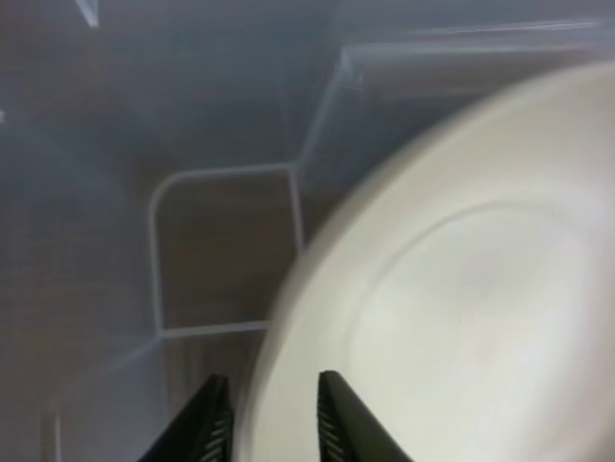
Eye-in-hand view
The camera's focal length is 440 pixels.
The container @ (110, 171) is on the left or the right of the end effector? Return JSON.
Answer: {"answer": "left"}
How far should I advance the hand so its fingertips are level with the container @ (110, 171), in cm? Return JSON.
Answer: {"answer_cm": 13.6}
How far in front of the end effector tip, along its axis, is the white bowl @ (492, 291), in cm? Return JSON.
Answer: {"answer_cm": 7.1}
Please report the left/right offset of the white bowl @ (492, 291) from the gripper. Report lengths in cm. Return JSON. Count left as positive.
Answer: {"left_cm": -8.3}
